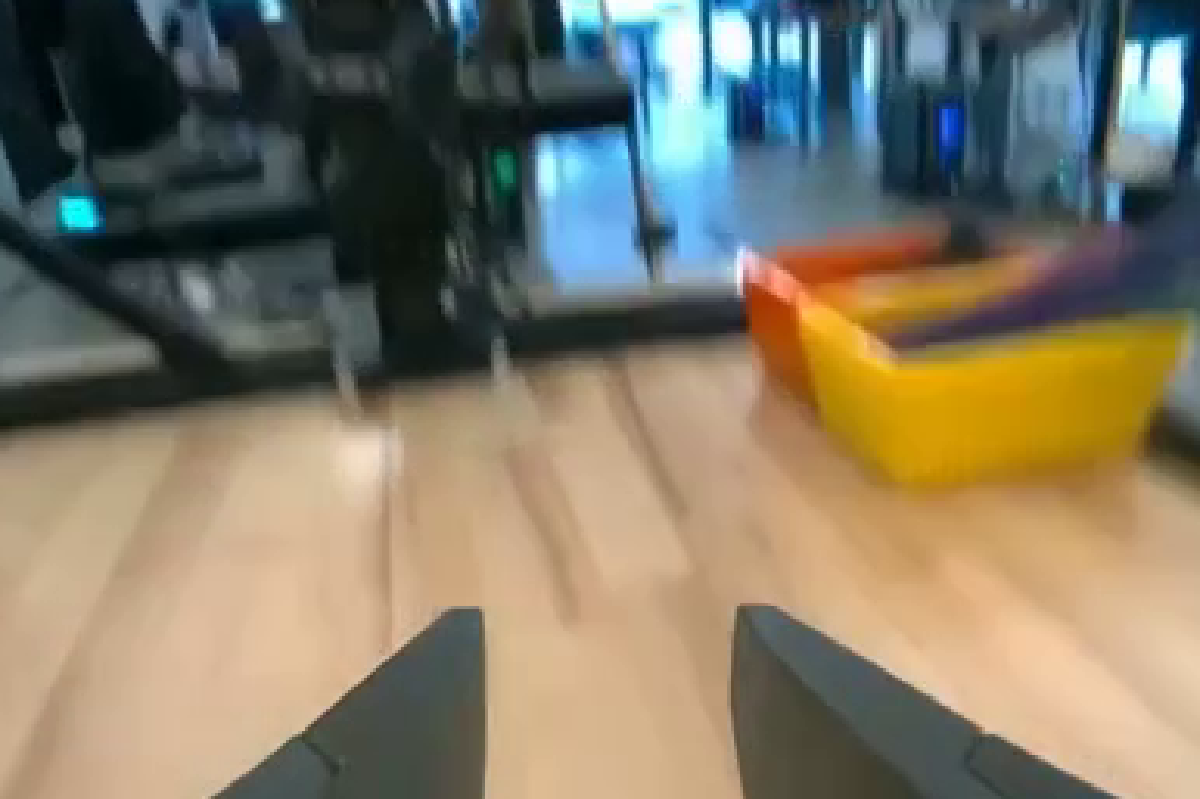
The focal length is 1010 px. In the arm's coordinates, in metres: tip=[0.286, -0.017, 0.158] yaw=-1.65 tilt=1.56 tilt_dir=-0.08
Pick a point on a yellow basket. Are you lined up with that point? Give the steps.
Yellow basket: pixel (968, 411)
Where the gripper would land if lowered vertically: below the image
Error right in the image ≈ 0.187 m
Error up in the image ≈ 0.347 m
Image right, in the arm's axes = (cos(yaw), sin(yaw)) = (cos(-1.65), sin(-1.65)) = (-0.079, -0.997)
Image up, in the arm's axes = (-sin(yaw), cos(yaw)) = (0.997, -0.079)
Move = error right × image right + error up × image up = 0.187 × (-0.079, -0.997) + 0.347 × (0.997, -0.079) = (0.331, -0.214) m
New position = tip + move = (0.286, -0.017) + (0.331, -0.214) = (0.617, -0.231) m
Distance to move = √(0.331² + (-0.214)²) = 0.394 m
Lined up (within 0.02 m)? 0.394 ≥ 0.02, so no
